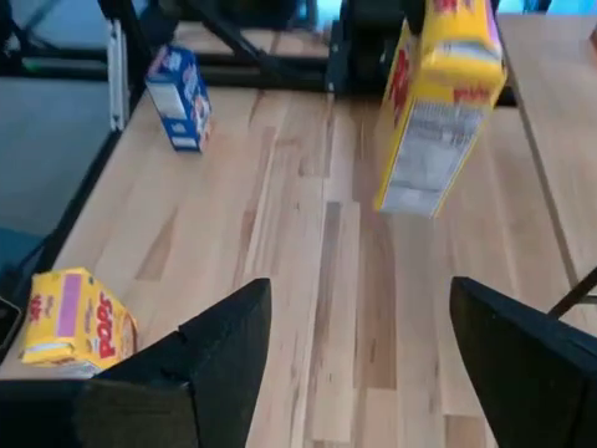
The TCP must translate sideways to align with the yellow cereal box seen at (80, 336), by 20.6 centimetres to the left.
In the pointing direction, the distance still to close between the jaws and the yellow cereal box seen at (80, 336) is 16.8 centimetres.
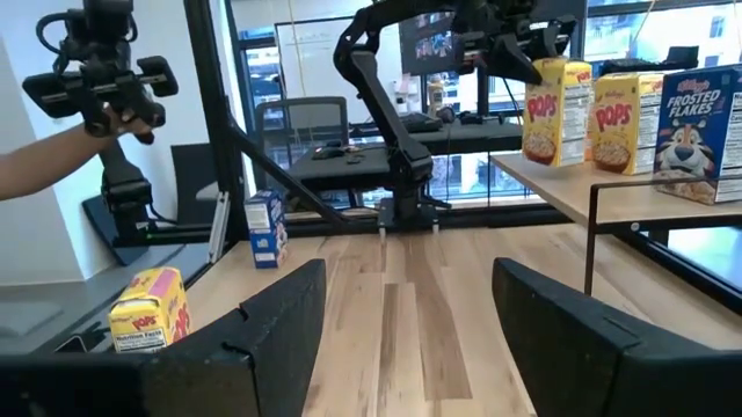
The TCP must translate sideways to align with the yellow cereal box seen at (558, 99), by 20.4 centimetres to the right.
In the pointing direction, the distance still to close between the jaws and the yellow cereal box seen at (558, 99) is 37.2 centimetres.
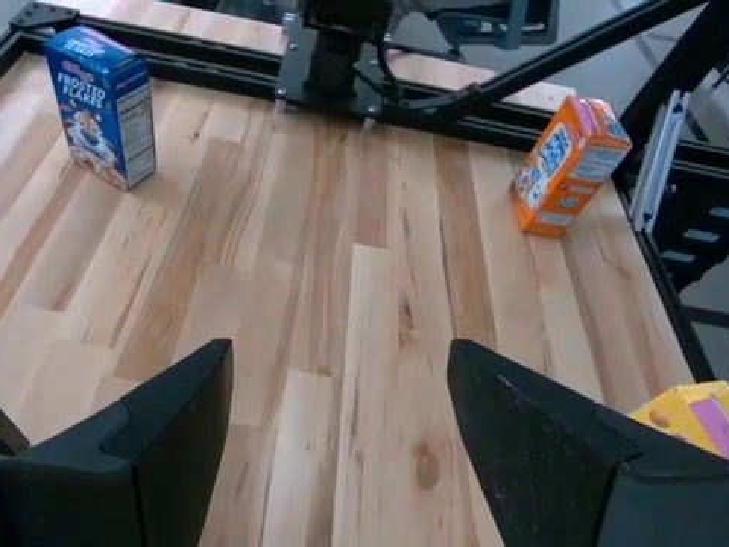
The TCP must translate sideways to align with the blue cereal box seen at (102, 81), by 16.8 centimetres to the left.
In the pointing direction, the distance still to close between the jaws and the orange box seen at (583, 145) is 35.0 centimetres.
